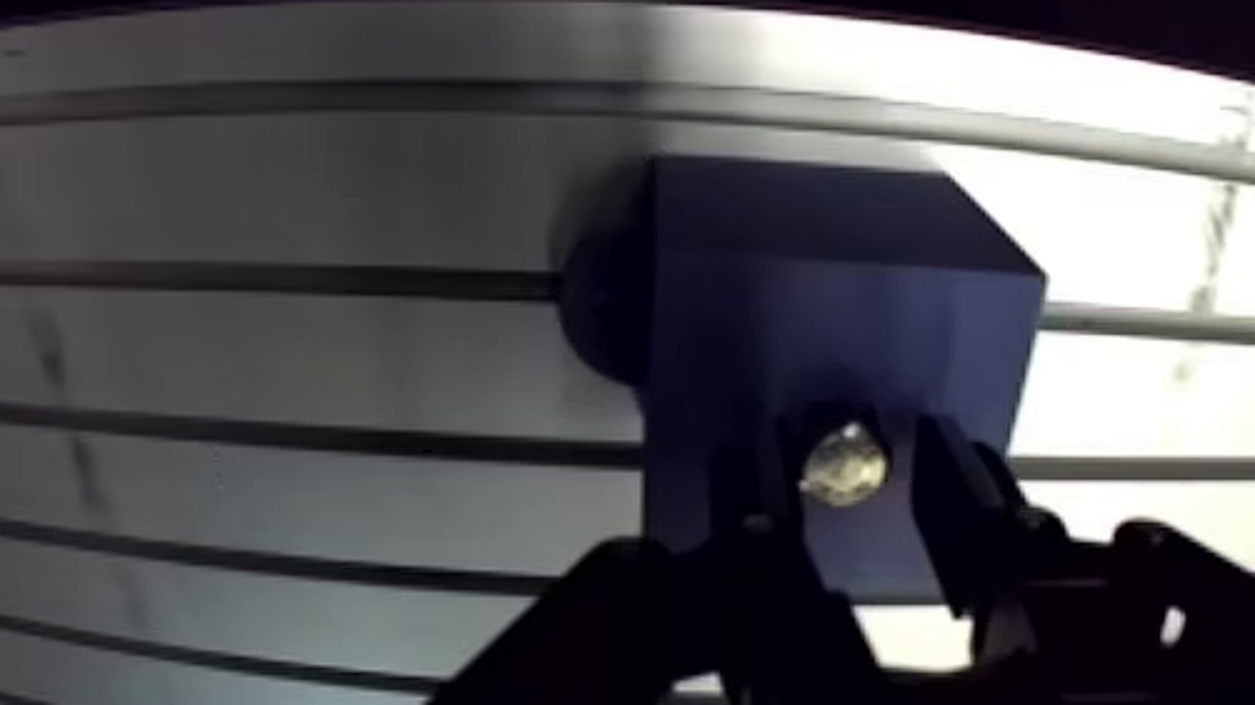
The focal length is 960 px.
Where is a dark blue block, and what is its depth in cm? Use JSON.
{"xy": [846, 291], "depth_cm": 17.1}
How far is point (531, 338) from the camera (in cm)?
25.3
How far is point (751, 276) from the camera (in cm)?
17.0
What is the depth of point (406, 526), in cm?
28.0
